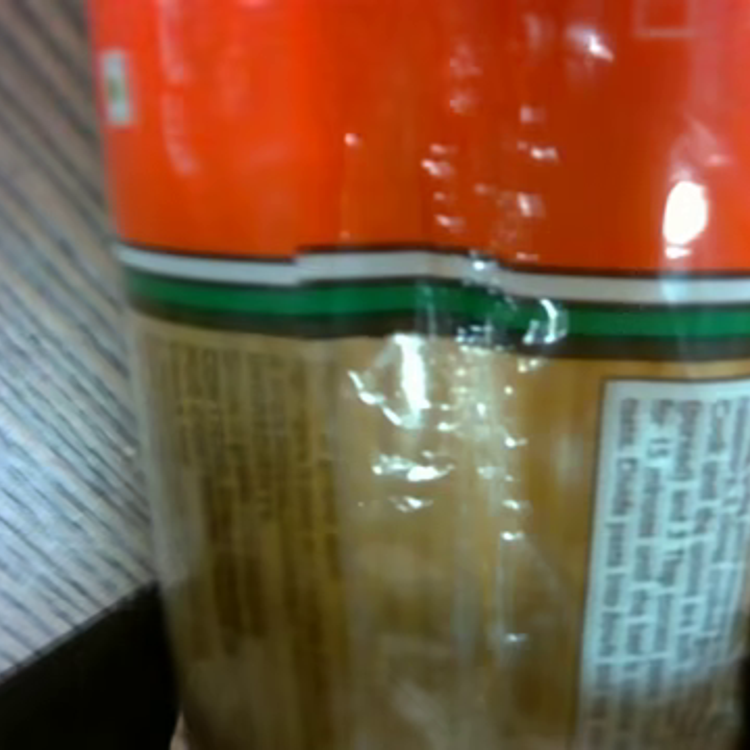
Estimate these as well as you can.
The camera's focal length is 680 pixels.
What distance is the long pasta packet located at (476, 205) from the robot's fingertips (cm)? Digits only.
6.3
